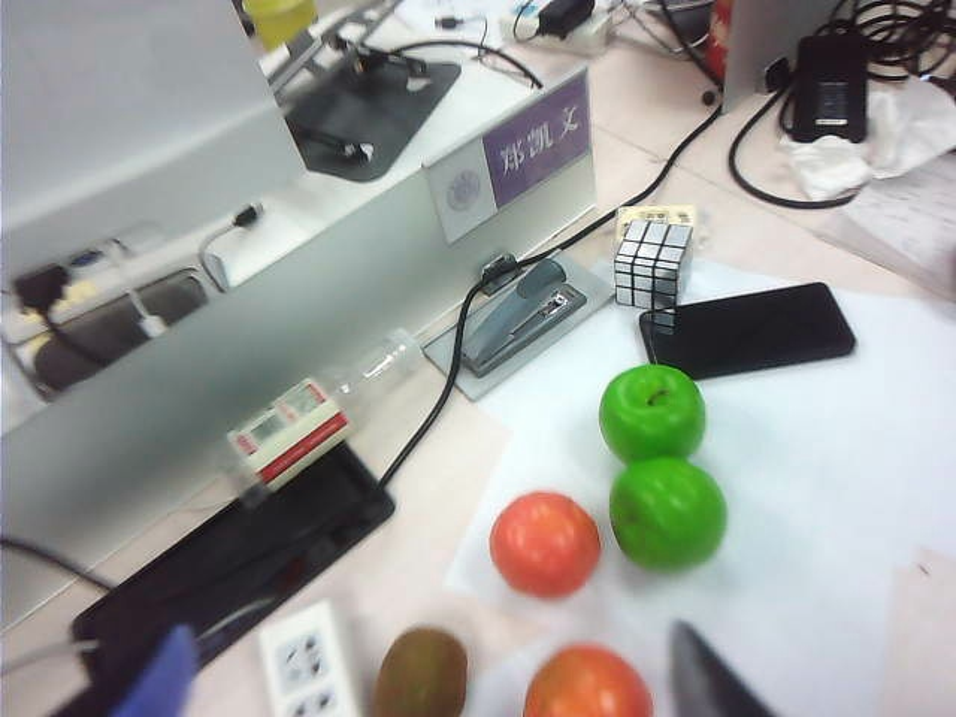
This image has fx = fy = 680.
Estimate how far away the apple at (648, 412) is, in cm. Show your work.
Physical span ≈ 7.8 cm
Edges: (599, 419), (704, 405)
Span in the image = √((704 - 599)² + (419 - 405)²) = 106 px
Depth = focal length · physical span / span in the image = 680 · 7.8 / 106 = 50.0 cm
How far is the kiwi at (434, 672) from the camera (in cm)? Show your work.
Physical span ≈ 5.6 cm
Edges: (380, 672), (465, 672)
Span in the image = 465 - 380 = 85 px
Depth = focal length · physical span / span in the image = 680 · 5.6 / 85 = 44.8 cm
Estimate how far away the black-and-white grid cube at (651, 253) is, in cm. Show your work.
Physical span ≈ 7.9 cm
Edges: (640, 306), (659, 221)
Span in the image = √((659 - 640)² + (306 - 221)²) = 87 px
Depth = focal length · physical span / span in the image = 680 · 7.9 / 87 = 61.7 cm
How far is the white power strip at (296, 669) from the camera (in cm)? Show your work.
Physical span ≈ 5.6 cm
Edges: (267, 677), (345, 658)
Span in the image = √((345 - 267)² + (677 - 658)²) = 80 px
Depth = focal length · physical span / span in the image = 680 · 5.6 / 80 = 47.6 cm
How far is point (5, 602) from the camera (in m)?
0.554
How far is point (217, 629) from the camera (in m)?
0.531
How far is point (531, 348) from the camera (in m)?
0.640
